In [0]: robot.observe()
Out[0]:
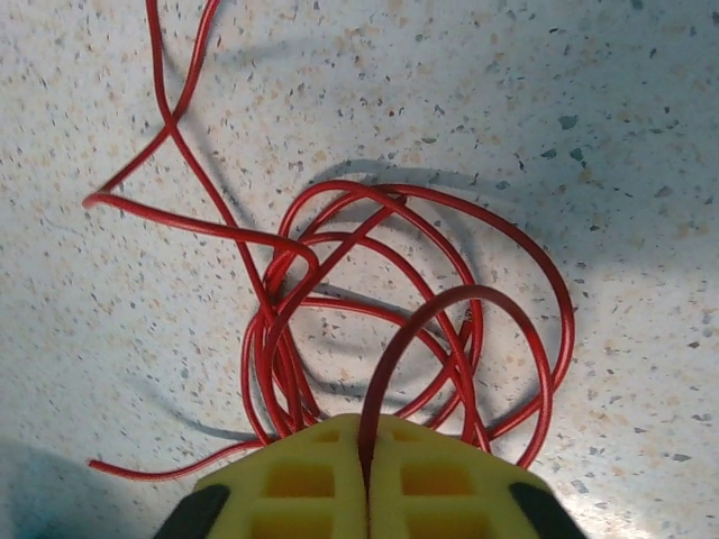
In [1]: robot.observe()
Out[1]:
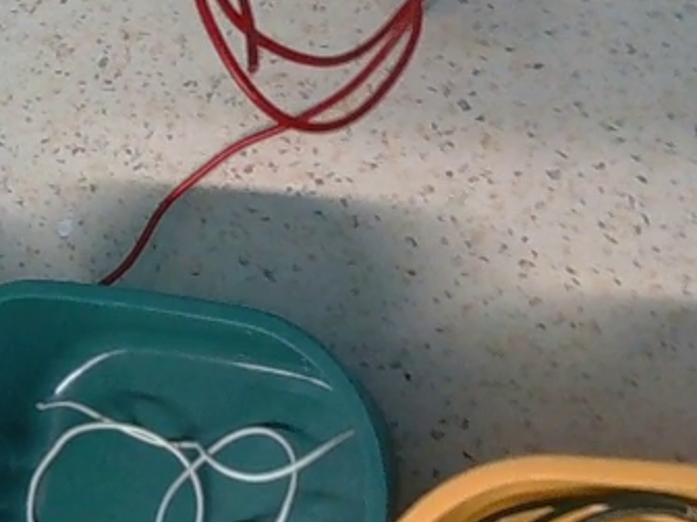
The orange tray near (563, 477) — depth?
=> About 194mm.
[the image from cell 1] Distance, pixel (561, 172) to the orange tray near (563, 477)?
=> About 114mm.
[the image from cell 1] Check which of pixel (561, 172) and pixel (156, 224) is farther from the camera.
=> Pixel (156, 224).
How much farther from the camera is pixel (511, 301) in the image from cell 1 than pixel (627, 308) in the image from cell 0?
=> 154mm.
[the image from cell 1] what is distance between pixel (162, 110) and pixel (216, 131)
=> About 27mm.
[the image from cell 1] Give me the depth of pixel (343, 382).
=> About 215mm.
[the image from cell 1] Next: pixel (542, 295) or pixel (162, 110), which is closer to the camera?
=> Pixel (542, 295).
